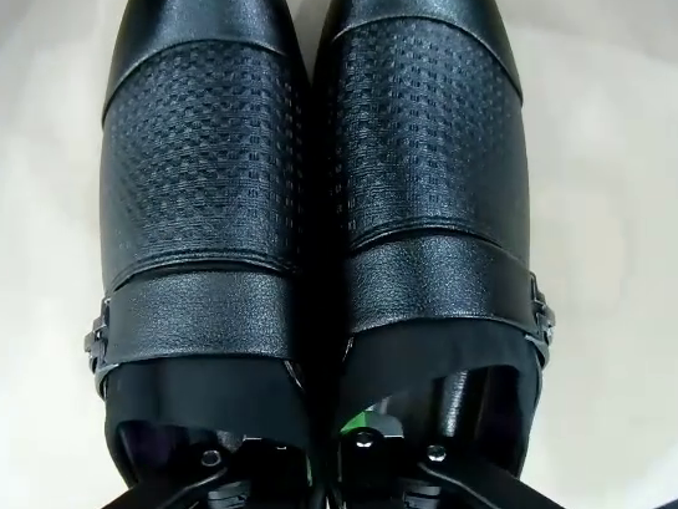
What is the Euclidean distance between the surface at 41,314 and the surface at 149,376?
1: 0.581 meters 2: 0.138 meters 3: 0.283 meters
2
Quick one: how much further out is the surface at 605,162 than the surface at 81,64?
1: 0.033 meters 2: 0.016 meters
1
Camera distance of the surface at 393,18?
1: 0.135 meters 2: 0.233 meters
1
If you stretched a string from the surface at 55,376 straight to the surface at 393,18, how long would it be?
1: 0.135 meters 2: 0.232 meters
2
